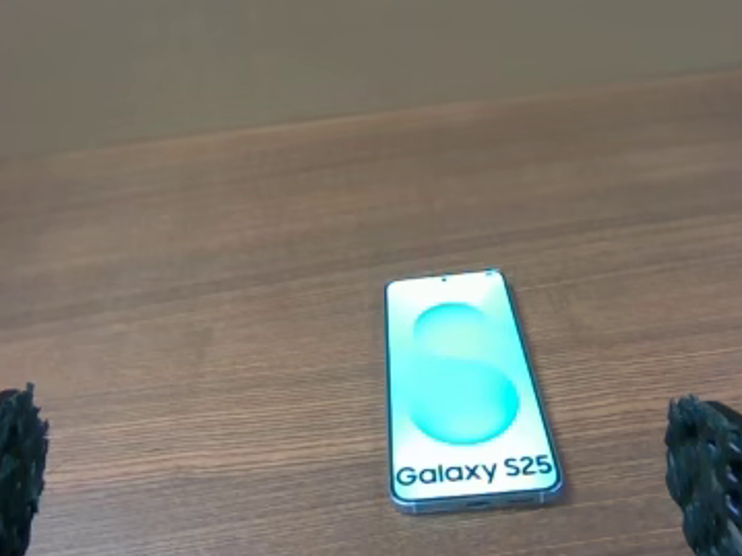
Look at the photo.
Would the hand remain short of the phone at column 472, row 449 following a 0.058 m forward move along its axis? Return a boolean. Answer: True
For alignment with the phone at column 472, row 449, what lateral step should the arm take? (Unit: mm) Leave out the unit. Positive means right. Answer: 44
